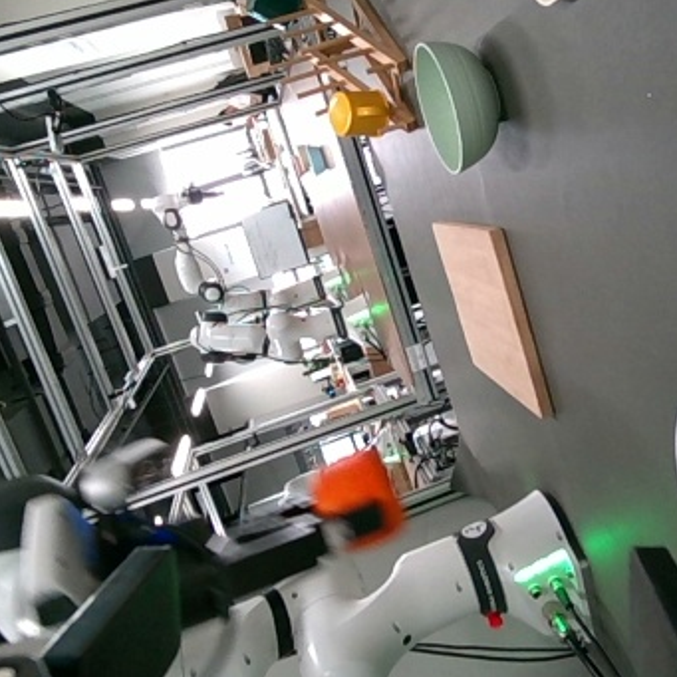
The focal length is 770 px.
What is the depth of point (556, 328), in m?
0.815
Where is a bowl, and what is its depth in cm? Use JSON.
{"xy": [457, 90], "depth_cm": 71.2}
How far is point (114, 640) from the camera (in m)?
0.123
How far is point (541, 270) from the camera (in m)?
0.804
